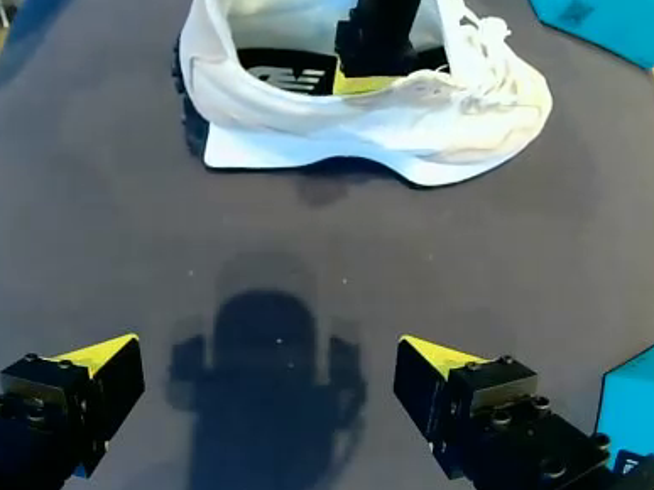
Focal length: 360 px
how far the spot at pixel (414, 149) from the shoe at (450, 120)

Looks like 30mm.

how far the spot at pixel (240, 279) from the spot at pixel (435, 308)

Looks like 141mm.

how far the spot at pixel (308, 103) from the spot at pixel (418, 392)

Looks like 144mm.

how far the spot at pixel (376, 254) from the spot at pixel (283, 245)

Looks like 65mm.

The shoe at (450, 120) and the spot at pixel (418, 392): which one is nearer to the camera?

The spot at pixel (418, 392) is nearer the lens.

